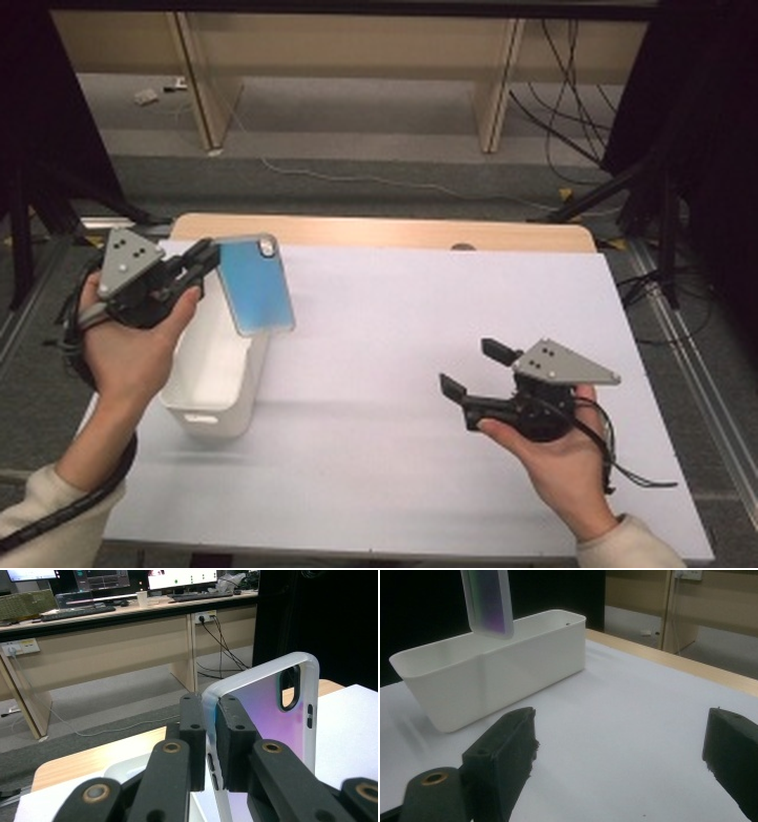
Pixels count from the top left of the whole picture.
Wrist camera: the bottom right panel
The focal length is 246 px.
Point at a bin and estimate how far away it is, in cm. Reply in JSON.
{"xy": [494, 678], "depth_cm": 33.5}
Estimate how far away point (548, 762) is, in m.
0.29
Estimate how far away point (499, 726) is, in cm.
8.1
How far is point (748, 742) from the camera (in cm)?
7.5
